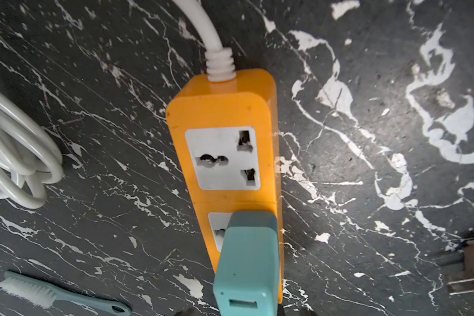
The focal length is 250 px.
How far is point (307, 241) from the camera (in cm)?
18.8
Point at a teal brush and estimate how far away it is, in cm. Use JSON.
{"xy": [26, 287], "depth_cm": 29.5}
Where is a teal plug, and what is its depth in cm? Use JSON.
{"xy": [245, 286], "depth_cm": 10.1}
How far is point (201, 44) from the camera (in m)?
0.121
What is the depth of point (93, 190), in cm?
19.4
